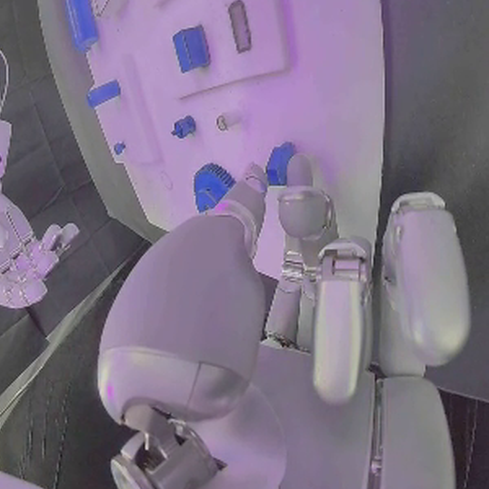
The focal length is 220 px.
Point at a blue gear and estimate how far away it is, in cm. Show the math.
Location: (212, 183)
Edges: (196, 198), (225, 169)
Size in pixels = √((225 - 196)² + (198 - 169)²) = 41 px
Real size ≈ 3.9 cm
Depth = focal length × real size / size in pixels = 220 × 3.9 / 41 = 20.9 cm
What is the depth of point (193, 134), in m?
0.20
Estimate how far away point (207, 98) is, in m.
0.17
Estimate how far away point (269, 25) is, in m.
0.10
